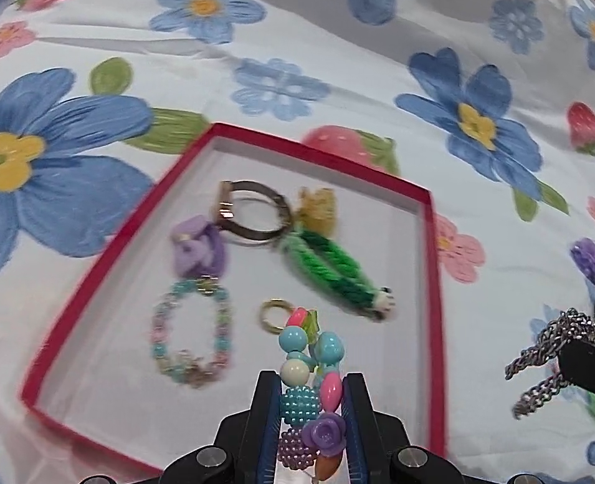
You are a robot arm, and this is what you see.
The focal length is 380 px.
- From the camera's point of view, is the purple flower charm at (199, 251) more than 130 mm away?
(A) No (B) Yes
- B
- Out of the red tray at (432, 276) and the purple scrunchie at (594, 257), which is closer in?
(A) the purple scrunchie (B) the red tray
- B
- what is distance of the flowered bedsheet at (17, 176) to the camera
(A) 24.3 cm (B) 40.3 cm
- A
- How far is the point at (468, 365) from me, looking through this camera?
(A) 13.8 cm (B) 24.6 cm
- B
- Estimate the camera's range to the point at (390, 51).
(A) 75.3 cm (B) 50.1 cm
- B
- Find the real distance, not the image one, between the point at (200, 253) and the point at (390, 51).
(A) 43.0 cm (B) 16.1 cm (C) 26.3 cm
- A
